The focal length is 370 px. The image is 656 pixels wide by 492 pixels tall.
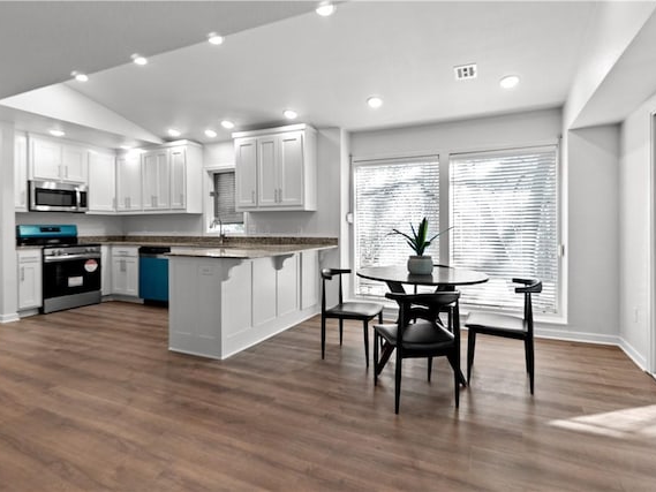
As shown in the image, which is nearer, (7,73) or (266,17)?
(266,17)

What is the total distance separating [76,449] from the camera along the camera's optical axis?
194 centimetres

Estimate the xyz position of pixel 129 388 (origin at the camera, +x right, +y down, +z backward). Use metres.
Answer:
(-1.43, 1.03, -2.68)

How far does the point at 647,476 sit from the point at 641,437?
392mm

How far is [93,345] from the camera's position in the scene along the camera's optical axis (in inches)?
147

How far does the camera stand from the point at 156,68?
157 inches

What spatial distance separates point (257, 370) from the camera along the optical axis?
9.90 feet

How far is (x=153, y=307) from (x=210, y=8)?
4.76 metres

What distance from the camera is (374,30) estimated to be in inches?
120

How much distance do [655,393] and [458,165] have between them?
288 cm

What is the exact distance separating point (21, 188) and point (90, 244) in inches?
43.5

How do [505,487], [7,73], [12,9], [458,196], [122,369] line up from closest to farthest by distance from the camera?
[505,487] → [12,9] → [7,73] → [122,369] → [458,196]

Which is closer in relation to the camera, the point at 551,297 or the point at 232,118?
the point at 551,297

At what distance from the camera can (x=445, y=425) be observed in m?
2.12

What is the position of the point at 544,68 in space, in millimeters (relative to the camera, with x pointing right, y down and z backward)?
(1970, -1612, -3261)

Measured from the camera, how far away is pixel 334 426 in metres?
2.13

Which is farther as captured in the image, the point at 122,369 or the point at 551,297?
the point at 551,297

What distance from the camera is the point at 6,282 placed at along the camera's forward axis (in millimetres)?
4647

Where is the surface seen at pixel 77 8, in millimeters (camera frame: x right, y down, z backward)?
(-1259, -1197, -1875)

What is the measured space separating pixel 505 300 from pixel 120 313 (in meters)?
5.01

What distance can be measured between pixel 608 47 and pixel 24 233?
6493 mm

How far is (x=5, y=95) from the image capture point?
286cm

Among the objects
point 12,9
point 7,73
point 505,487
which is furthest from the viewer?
point 7,73
